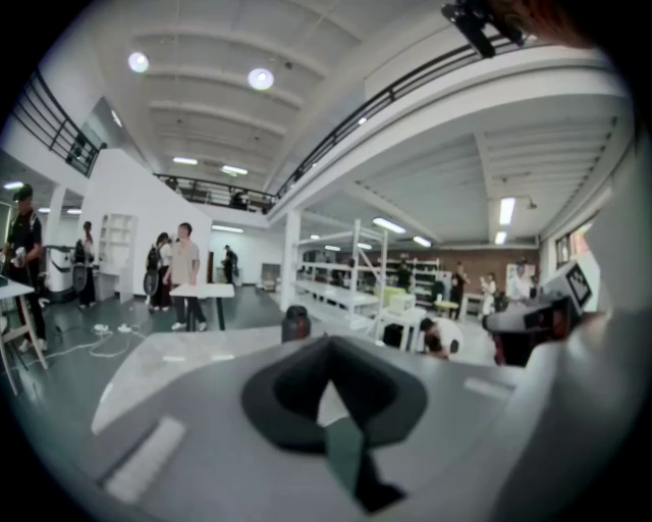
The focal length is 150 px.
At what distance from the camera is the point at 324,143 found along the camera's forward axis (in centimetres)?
269.6

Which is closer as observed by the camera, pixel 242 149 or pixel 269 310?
pixel 269 310

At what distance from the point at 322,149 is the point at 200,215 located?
315.5 cm

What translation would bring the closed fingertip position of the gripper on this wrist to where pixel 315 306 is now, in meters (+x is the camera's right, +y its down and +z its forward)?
(-0.235, 0.775, 2.633)

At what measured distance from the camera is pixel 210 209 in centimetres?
418.0

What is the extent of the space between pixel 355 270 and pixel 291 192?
2408 mm

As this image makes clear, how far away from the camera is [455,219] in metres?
3.241

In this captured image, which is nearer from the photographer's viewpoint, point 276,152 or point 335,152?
point 335,152

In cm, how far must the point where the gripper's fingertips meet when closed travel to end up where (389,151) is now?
177.9

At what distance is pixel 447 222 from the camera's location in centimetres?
354.7

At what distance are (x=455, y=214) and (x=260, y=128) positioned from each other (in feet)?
22.888

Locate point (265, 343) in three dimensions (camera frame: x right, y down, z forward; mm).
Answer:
(-311, 409, 682)

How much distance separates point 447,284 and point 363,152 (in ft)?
18.028

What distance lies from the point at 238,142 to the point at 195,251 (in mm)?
6033

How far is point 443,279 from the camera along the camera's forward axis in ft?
15.973

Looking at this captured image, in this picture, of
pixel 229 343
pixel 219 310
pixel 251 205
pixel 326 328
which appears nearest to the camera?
pixel 229 343

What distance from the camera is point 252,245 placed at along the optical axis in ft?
19.349

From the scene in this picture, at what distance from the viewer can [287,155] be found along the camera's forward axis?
4602mm

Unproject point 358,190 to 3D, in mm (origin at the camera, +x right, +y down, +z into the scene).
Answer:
(520, -1220, 2460)

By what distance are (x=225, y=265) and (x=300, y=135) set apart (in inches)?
190.41

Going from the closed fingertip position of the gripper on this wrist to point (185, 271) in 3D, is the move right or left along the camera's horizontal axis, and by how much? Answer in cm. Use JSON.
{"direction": "left", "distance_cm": 204.9}

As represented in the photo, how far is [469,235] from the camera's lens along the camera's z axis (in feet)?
13.462

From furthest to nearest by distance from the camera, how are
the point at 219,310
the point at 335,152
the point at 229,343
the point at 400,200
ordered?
the point at 400,200 → the point at 335,152 → the point at 219,310 → the point at 229,343

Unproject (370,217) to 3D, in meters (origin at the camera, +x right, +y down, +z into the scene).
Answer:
(1.205, -1.237, 4.165)

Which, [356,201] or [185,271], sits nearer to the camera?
[185,271]

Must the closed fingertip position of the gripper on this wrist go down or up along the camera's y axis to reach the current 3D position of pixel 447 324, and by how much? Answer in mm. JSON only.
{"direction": "down", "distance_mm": 817}

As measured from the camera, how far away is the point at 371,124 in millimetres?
1293
